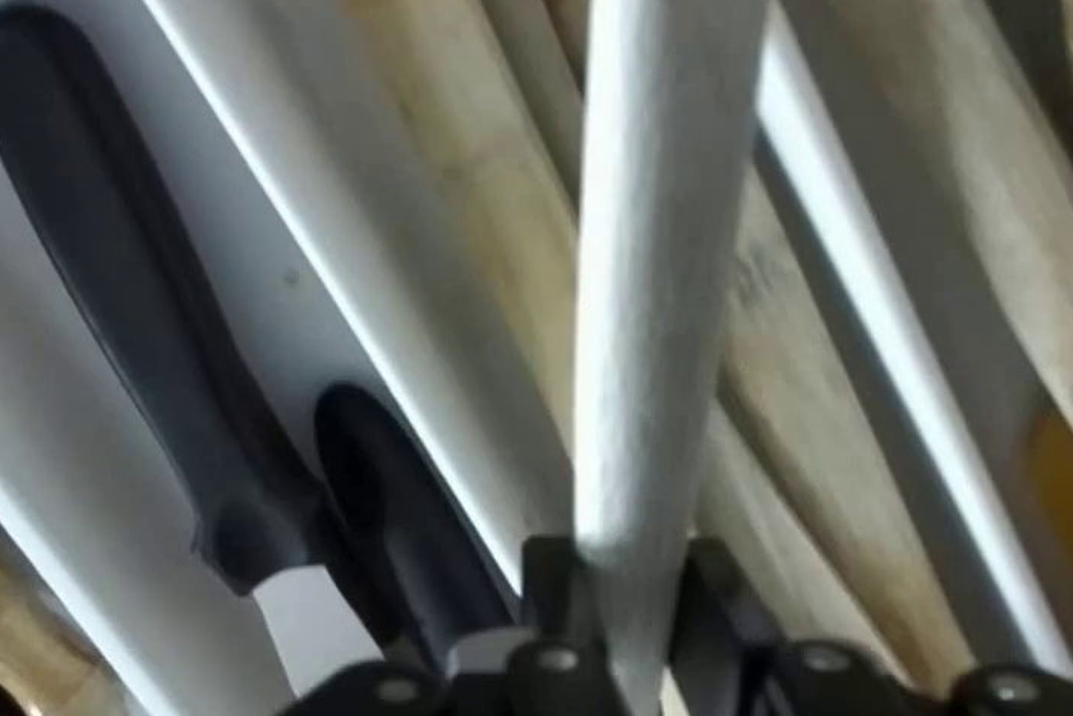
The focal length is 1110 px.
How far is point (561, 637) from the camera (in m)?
0.13
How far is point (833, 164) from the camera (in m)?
0.20
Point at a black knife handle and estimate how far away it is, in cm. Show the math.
Location: (61, 125)
Opposite edges: (93, 329), (203, 272)
Span in pixels = √((203 - 93)² + (329 - 272)²) = 124 px
True span ≈ 2.8 cm
Depth = focal length · true span / span in pixels = 1110 · 2.8 / 124 = 25.1 cm
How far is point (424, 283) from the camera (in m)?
0.24
